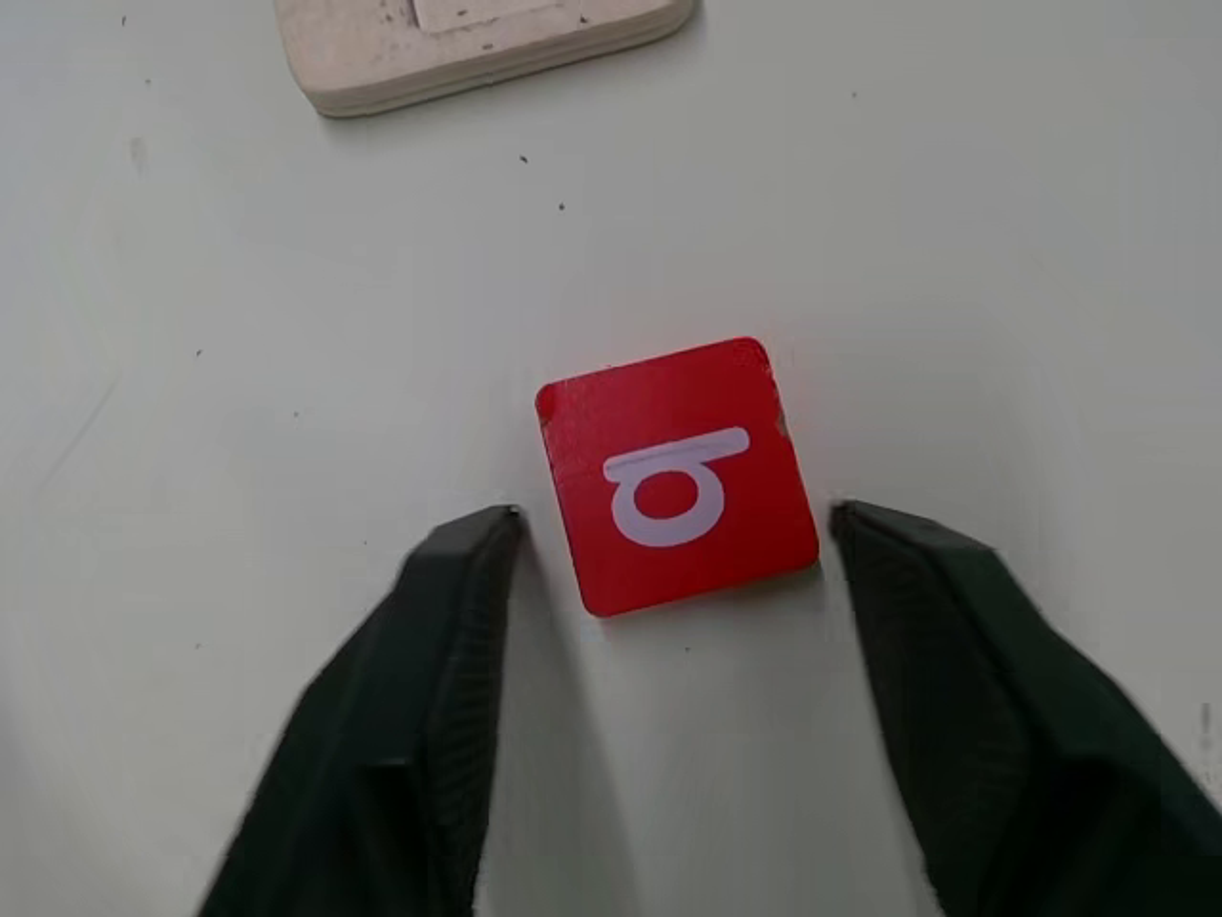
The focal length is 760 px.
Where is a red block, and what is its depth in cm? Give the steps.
Location: (680, 491)
Endpoints: (647, 359), (705, 590)
Size in pixels = sqrt((705 - 647)**2 + (590 - 359)**2) = 238 px
Actual size ~ 3.0 cm
Distance from the camera = focal length * actual size / size in pixels = 760 * 3.0 / 238 = 9.6 cm
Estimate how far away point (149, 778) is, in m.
0.102
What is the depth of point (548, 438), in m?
0.097
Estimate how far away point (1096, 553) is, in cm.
10.1
